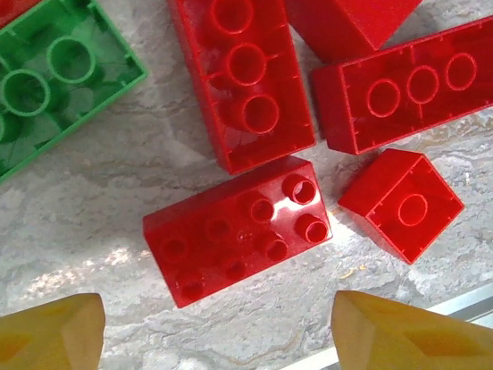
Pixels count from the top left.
<question>Should I tell a person facing the camera to turn to their left from the red lego at x=220, y=237 to find the green lego at x=53, y=68?
A: no B: yes</question>
<answer>A: no</answer>
<question>If you covered the half of the photo that does show the green lego at x=53, y=68, which half would stay visible, right or left?
A: right B: left</question>
<answer>A: right</answer>
